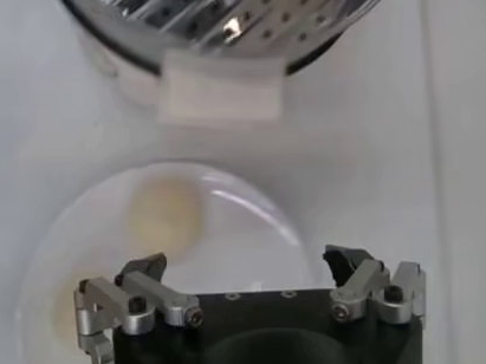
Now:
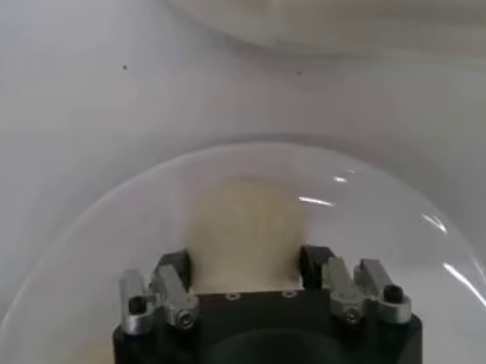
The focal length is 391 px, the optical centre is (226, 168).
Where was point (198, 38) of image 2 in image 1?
[134, 108]
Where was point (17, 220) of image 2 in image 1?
[33, 210]
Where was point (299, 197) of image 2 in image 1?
[191, 192]
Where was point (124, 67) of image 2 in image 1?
[93, 125]
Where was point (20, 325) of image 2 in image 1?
[37, 266]
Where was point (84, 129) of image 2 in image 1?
[71, 159]
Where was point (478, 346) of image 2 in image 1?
[296, 273]
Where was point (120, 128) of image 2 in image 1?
[91, 158]
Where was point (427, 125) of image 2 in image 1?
[264, 152]
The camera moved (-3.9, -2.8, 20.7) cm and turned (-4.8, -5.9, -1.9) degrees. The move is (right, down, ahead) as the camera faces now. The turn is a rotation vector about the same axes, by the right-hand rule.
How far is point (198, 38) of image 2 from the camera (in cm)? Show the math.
In image 1: (134, 108)
Lens distortion: small
Corrected for the turn = (134, 108) rotated by (4.8, 5.9, 1.9) degrees = (177, 73)
Shift in y = 73 - 38 = 35 px
Pixels from centre = 73 - 168 = -95 px
Depth = (focal length · move down - pixels from centre · move ahead) / shift = (391 · (-2.8) - (-95) · 20.7) / 35 = (-1094.8 - (-1966.5)) / 35 = 871.7 / 35 = 24.9 cm
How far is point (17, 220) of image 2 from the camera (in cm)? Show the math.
In image 1: (33, 210)
Lens distortion: small
Corrected for the turn = (33, 210) rotated by (4.8, 5.9, 1.9) degrees = (81, 171)
Shift in x = 81 - 17 = 64 px
Pixels from centre = 81 - 226 = -145 px
Depth = (focal length · move right - pixels from centre · move ahead) / shift = (391 · (-3.9) - (-145) · 20.7) / 64 = (-1524.9 - (-3001.5)) / 64 = 1476.6 / 64 = 23.1 cm
